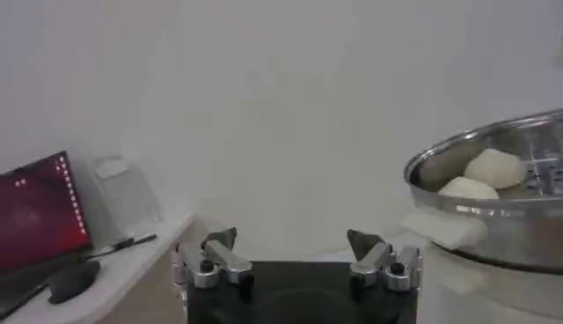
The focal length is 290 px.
<question>What distance separates the spot at (328, 220) from the camera?</question>
<answer>707 millimetres.</answer>
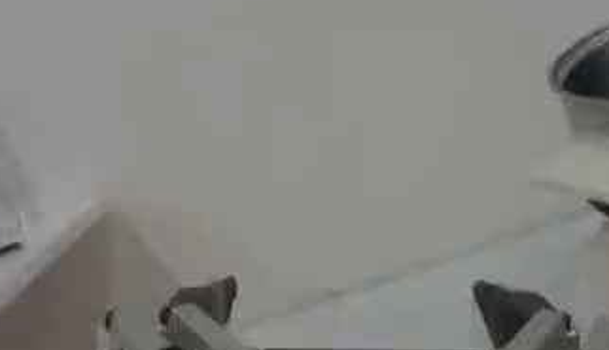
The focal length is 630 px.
<question>What distance separates the spot at (27, 182) from the camera?</question>
<answer>736 millimetres.</answer>
